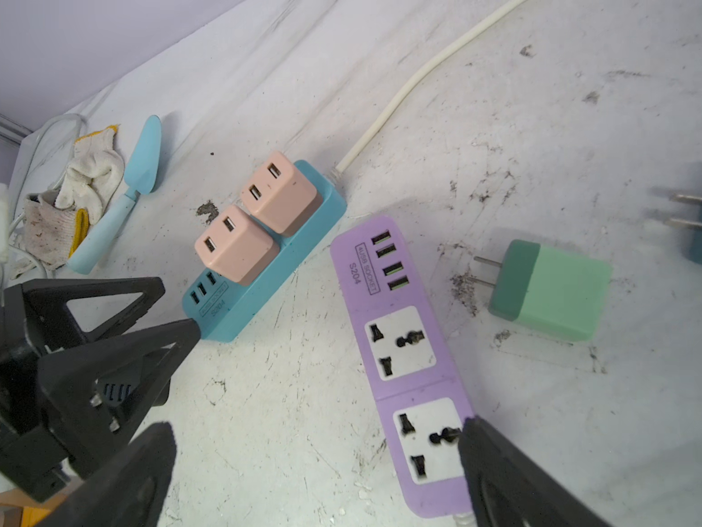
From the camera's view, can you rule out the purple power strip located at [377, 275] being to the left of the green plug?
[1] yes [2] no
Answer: [2] no
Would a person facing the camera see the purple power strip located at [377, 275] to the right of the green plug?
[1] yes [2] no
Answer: [1] yes
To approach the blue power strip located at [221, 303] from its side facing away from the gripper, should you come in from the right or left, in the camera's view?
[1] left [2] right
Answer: [1] left
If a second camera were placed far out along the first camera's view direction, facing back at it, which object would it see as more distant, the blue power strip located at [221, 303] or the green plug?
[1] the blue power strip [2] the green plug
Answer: [2] the green plug
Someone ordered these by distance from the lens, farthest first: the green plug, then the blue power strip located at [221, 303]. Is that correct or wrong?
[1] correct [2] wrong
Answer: [2] wrong
